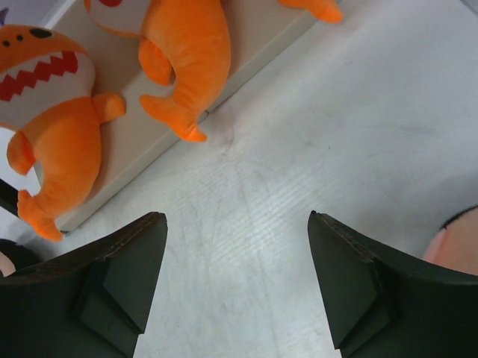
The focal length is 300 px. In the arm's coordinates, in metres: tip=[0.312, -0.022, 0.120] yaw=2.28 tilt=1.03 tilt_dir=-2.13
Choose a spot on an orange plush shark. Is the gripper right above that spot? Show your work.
Orange plush shark: at (50, 110)
Spot straight below the gripper: (295, 210)
Error right in the picture ≈ -0.214 m
Error up in the picture ≈ 0.094 m
Picture right, in the arm's axes = (cos(yaw), sin(yaw)) = (cos(2.28), sin(2.28)) = (-0.651, 0.759)
Picture up, in the arm's axes = (-sin(yaw), cos(yaw)) = (-0.759, -0.651)
Move = error right × picture right + error up × picture up = -0.214 × (-0.651, 0.759) + 0.094 × (-0.759, -0.651) = (0.068, -0.224) m
Target = tip + move = (0.312, -0.022) + (0.068, -0.224) = (0.380, -0.246) m
Distance to move = √(0.068² + (-0.224)²) = 0.234 m
Lined up (within 0.02 m)? 0.234 ≥ 0.02, so no
